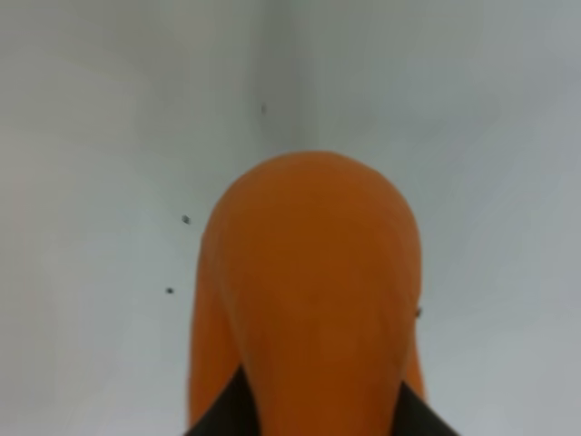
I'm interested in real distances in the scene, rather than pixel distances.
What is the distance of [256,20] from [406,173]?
0.08 m

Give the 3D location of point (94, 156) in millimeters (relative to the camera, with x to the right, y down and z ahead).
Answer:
(-75, -24, 212)

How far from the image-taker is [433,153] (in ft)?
0.71

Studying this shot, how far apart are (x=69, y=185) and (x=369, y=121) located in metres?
0.12

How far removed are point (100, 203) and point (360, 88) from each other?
0.11 m

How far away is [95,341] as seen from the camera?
23.2 centimetres

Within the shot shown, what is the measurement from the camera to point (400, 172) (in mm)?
218

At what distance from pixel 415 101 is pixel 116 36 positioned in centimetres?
11.2

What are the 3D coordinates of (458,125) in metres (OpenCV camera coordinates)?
(0.064, -0.036, 0.213)

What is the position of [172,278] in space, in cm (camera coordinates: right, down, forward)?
(-4.9, 2.4, 22.6)

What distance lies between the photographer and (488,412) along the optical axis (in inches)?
9.61

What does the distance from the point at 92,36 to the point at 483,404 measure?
217mm

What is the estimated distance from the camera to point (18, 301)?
22.7 cm

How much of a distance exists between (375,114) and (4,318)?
0.17 m

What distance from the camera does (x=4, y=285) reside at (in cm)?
22.5

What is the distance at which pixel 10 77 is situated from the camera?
20.4 cm

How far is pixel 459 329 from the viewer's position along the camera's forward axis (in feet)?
0.77

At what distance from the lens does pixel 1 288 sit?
0.23m
